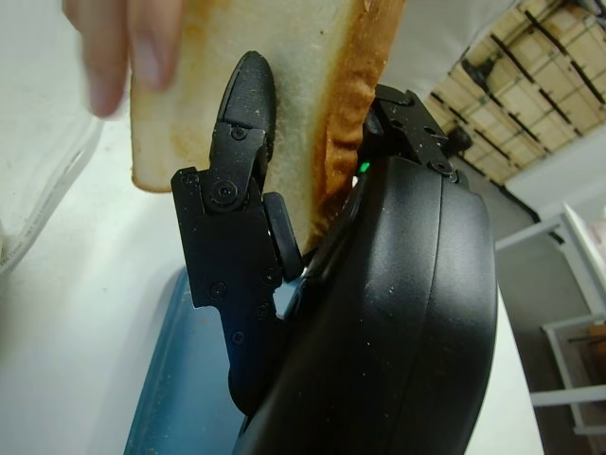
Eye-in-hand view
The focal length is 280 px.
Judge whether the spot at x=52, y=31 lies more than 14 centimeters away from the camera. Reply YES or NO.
YES

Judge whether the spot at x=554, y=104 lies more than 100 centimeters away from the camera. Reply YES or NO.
YES

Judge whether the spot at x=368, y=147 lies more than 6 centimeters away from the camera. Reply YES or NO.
YES

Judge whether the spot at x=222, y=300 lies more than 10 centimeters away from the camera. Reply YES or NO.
NO

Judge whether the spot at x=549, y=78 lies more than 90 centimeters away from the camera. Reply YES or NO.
YES

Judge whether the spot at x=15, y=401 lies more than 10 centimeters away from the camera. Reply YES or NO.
YES

